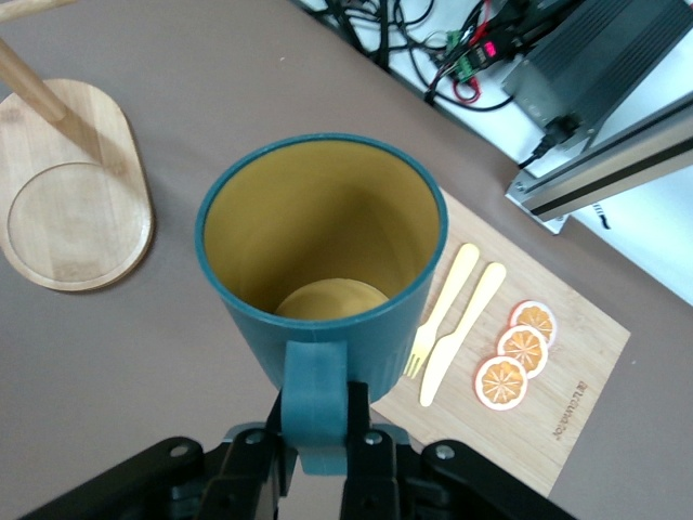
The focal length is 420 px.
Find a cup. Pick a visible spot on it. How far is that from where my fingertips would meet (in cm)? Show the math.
Where the fingertips would meet: at (323, 423), depth ≈ 16.4 cm
Cup: at (325, 272), depth ≈ 22.7 cm
Forward = object depth − fingertip depth = 22.7 − 16.4 = 6.3 cm
Right of the fingertips ≈ -0.3 cm
Down from the fingertips ≈ -5.8 cm
Total distance = √(forward² + right² + down²) = √(6.3² + (-0.3)² + (-5.8)²) = 8.6 cm
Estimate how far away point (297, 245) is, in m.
0.200
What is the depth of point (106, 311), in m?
0.407
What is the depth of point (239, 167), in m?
0.155
